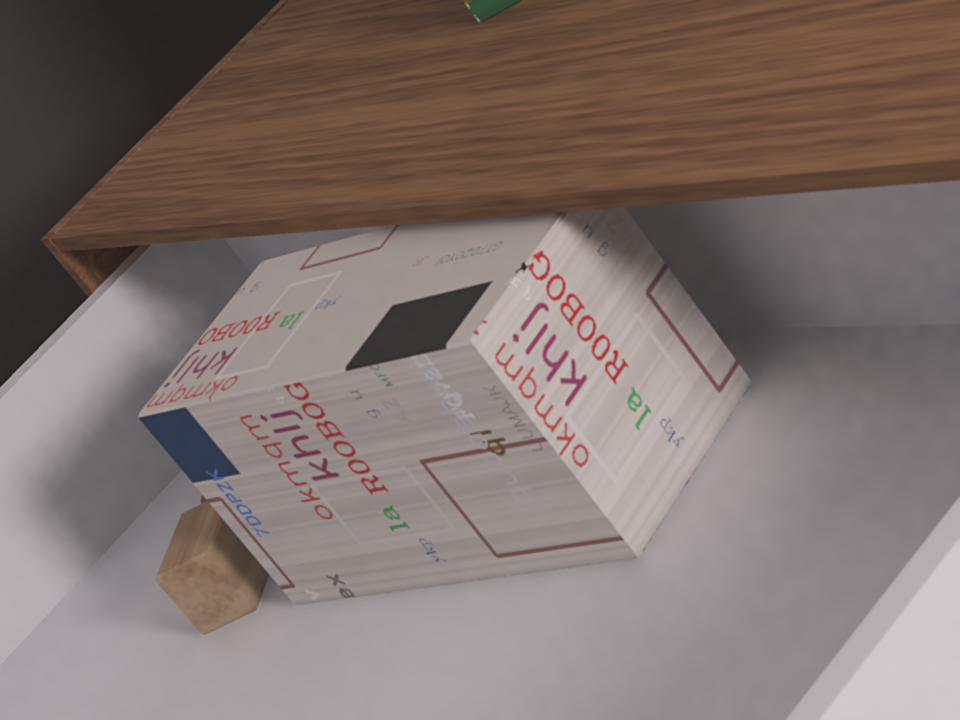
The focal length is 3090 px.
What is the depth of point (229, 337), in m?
0.81
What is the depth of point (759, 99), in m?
0.69
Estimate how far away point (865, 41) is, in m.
0.68
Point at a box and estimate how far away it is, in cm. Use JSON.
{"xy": [450, 403], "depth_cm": 72.9}
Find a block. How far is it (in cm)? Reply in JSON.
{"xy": [210, 571], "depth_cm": 83.8}
